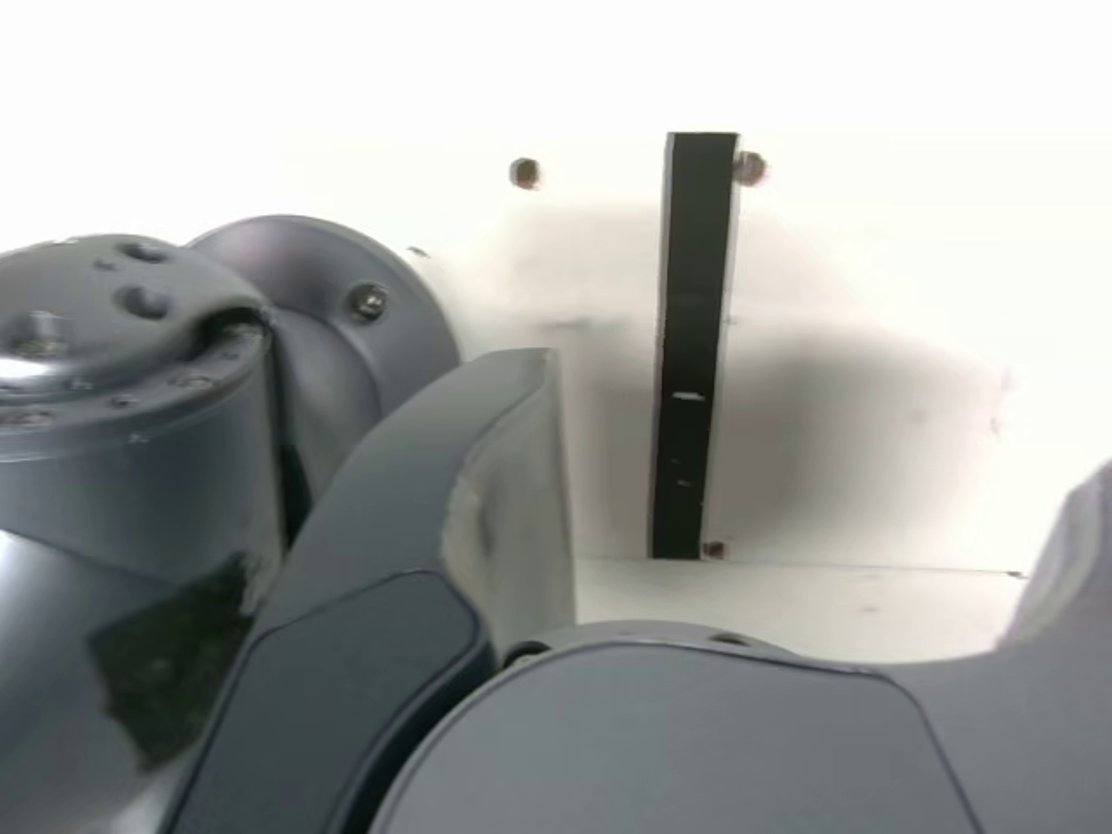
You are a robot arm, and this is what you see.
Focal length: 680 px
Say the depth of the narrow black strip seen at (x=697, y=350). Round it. About 22 centimetres.
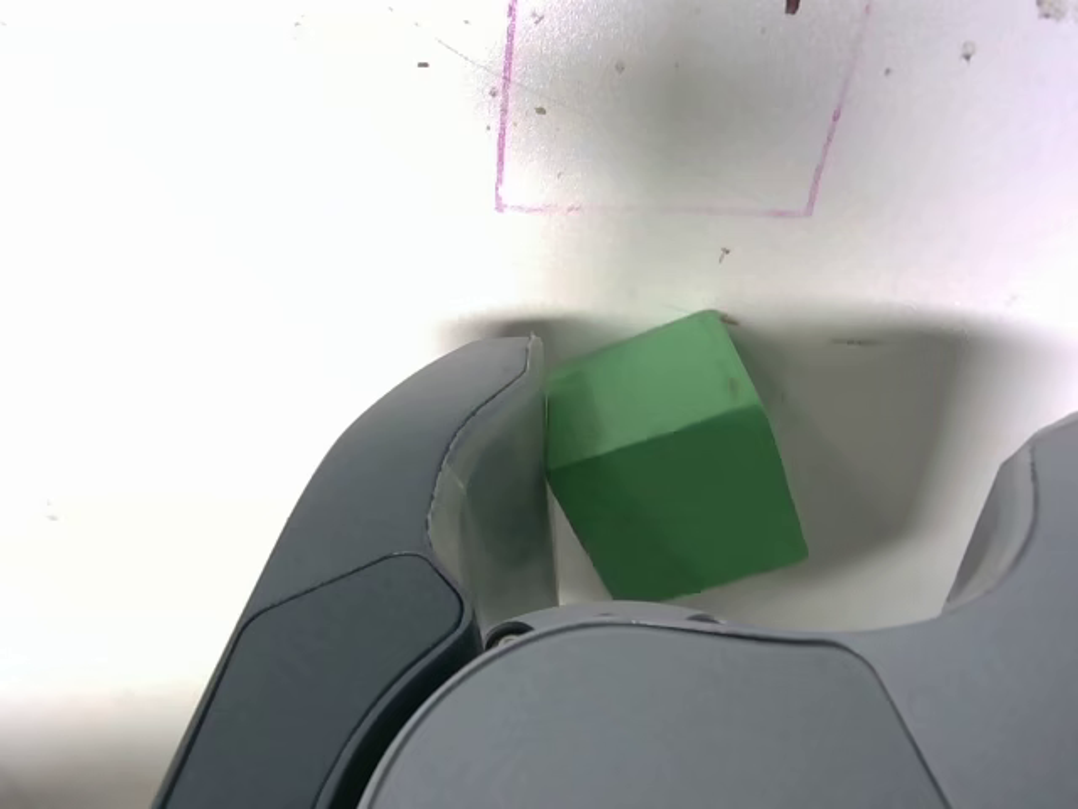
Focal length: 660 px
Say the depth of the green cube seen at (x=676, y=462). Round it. About 12 centimetres.
